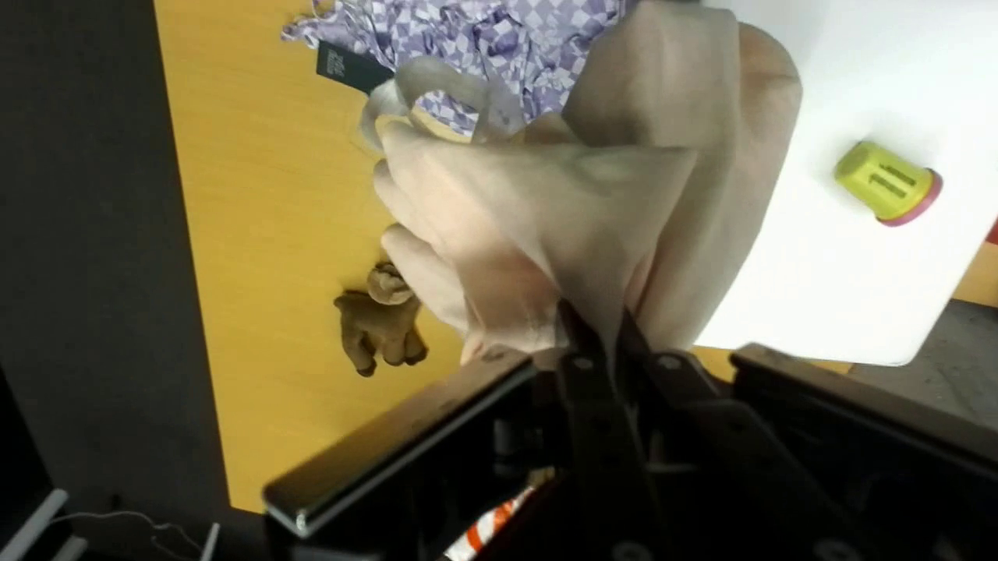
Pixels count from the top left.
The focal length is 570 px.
Looking at the container at (881, 179), how wide is it? Report lengths in metres. Number only. 0.045
For the shirt at (537, 210) and the container at (881, 179), which is farther from the camera? container
